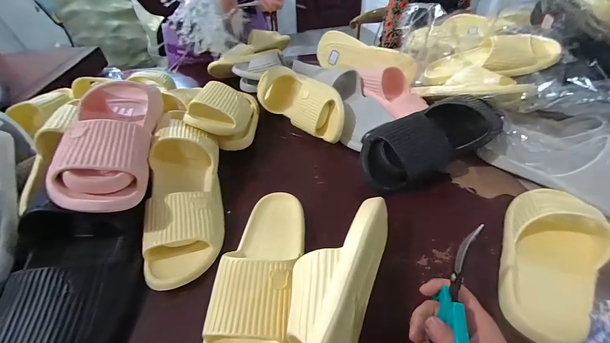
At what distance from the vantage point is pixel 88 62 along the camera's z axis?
2.483 ft

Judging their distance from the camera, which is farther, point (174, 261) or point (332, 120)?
point (332, 120)

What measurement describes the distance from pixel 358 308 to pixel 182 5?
52.5cm

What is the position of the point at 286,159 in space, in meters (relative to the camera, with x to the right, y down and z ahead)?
(-0.039, -0.026, 0.554)

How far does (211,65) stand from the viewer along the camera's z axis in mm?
687

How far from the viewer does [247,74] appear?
0.66 metres

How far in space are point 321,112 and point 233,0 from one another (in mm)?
342

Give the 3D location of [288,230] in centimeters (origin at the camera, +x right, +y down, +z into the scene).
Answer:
(-2.3, 8.6, 37.8)

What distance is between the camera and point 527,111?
45.9cm

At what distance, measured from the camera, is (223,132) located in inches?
18.22

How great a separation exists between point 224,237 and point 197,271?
0.06m

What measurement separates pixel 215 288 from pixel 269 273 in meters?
0.06

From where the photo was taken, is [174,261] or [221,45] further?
[221,45]

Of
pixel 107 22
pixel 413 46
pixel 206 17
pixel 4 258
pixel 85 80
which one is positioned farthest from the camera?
pixel 107 22

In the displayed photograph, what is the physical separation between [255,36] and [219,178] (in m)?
0.46

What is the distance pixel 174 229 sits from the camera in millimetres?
351

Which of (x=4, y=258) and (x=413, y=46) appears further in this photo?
(x=413, y=46)

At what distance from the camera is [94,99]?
1.280 ft

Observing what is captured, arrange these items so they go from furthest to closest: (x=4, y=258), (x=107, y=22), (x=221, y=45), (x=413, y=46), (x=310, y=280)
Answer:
(x=107, y=22) → (x=413, y=46) → (x=221, y=45) → (x=4, y=258) → (x=310, y=280)

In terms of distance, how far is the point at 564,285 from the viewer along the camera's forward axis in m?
0.33

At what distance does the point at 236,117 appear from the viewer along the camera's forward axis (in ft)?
1.52

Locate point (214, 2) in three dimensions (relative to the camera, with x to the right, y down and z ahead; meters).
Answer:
(-0.151, -0.282, 0.434)

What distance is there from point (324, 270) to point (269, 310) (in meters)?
0.08
